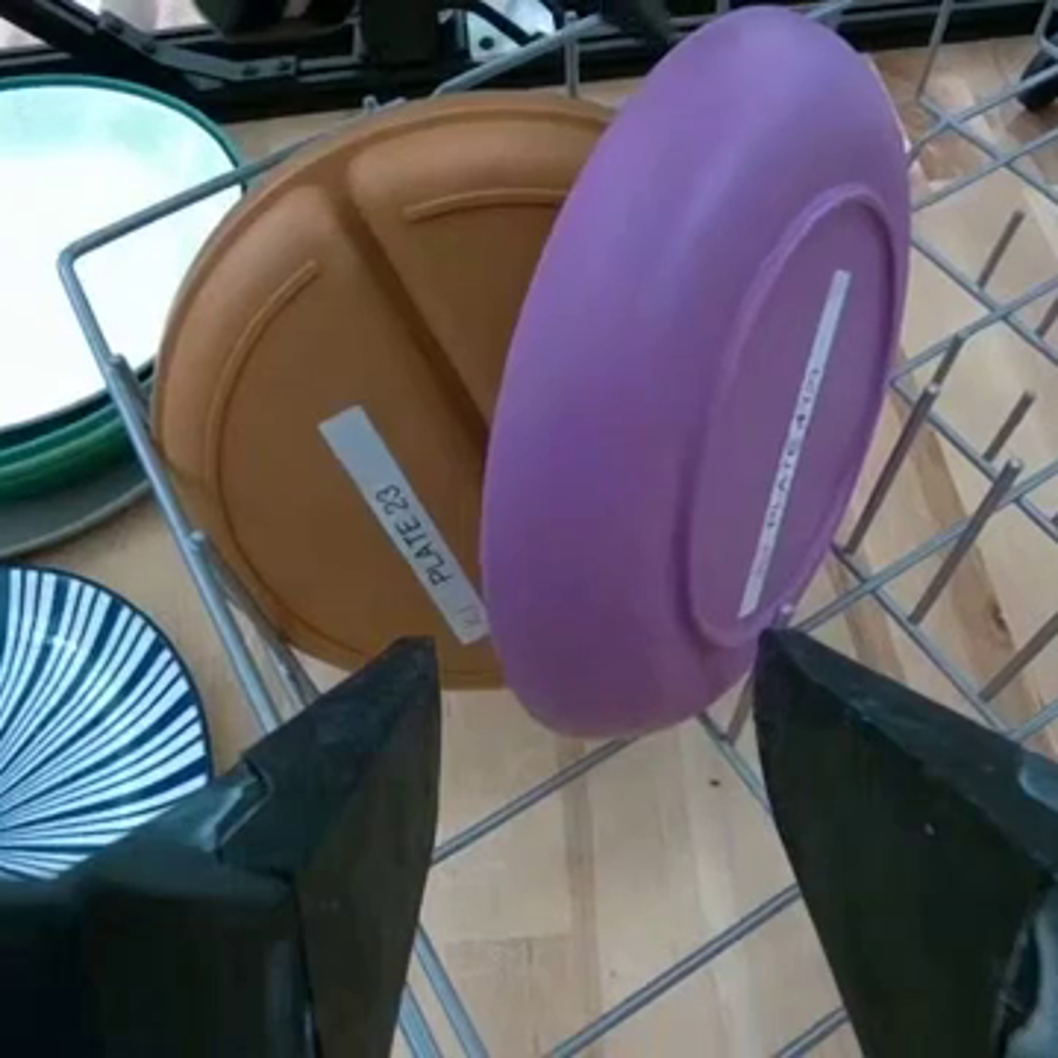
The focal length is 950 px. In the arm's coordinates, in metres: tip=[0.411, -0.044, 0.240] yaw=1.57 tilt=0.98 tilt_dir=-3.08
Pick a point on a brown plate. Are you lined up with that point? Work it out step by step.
Brown plate: pixel (330, 504)
Where the gripper would land, going straight down: (599, 1016)
Offset right in the picture ≈ -0.064 m
Offset up in the picture ≈ 0.101 m
Picture right, in the arm's axes = (cos(yaw), sin(yaw)) = (cos(1.57), sin(1.57)) = (0.001, 1.000)
Picture up, in the arm's axes = (-sin(yaw), cos(yaw)) = (-1.000, 0.001)
Move = offset right × picture right + offset up × picture up = -0.064 × (0.001, 1.000) + 0.101 × (-1.000, 0.001) = (-0.101, -0.064) m
Target = tip + move = (0.411, -0.044) + (-0.101, -0.064) = (0.310, -0.108) m
Length of the move = √((-0.101)² + (-0.064)²) = 0.120 m
Lined up (within 0.02 m)? 0.120 ≥ 0.02, so no
